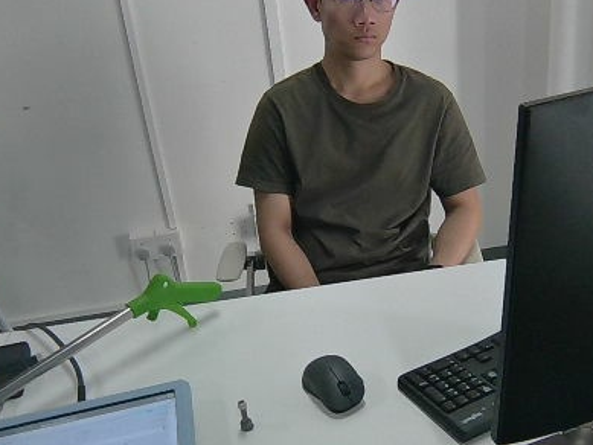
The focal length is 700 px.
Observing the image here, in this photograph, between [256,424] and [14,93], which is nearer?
[256,424]

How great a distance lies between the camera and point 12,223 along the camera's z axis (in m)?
2.392

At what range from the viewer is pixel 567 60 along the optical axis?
77.19 inches

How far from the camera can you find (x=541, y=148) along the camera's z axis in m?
0.483

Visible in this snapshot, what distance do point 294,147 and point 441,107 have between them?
32.8 cm

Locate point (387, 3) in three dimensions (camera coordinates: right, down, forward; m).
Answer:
(0.180, -0.428, 1.413)

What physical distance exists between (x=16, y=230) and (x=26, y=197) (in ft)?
0.426

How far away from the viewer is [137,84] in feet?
7.387

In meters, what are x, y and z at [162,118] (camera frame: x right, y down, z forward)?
(-0.428, -0.332, 2.305)

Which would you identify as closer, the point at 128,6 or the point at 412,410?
the point at 412,410

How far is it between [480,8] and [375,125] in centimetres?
97.9

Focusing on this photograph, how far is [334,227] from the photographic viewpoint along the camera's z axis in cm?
151.3

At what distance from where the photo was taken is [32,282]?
8.151ft

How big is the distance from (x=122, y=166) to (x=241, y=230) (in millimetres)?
450

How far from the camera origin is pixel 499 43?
7.553ft

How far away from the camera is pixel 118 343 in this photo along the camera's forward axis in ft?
3.629

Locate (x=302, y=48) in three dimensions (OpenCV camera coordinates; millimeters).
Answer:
(21, -546, 2260)

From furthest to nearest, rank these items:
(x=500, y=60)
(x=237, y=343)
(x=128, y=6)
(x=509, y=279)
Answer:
1. (x=500, y=60)
2. (x=128, y=6)
3. (x=237, y=343)
4. (x=509, y=279)

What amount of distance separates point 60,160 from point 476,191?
1.388 metres

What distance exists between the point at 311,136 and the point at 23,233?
52.06 inches

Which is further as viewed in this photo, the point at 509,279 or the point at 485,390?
the point at 485,390

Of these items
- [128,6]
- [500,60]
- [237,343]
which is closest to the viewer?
[237,343]

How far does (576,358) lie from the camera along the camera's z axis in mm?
589
